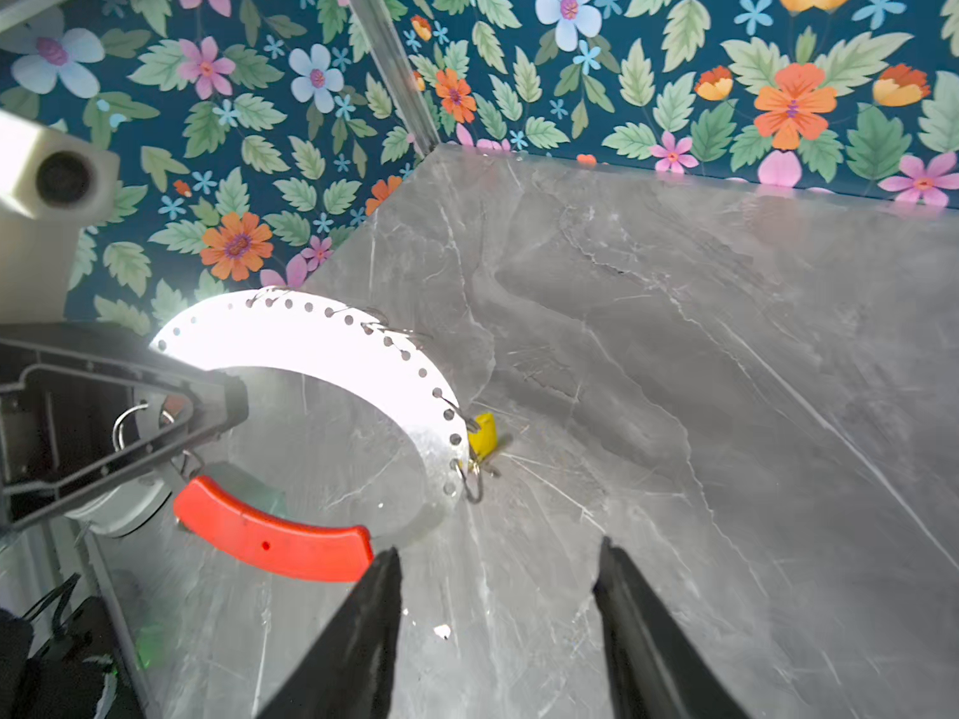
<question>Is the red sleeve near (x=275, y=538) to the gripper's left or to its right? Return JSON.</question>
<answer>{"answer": "left"}</answer>
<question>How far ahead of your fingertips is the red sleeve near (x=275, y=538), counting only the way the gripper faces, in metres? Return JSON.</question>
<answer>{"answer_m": 0.045}</answer>
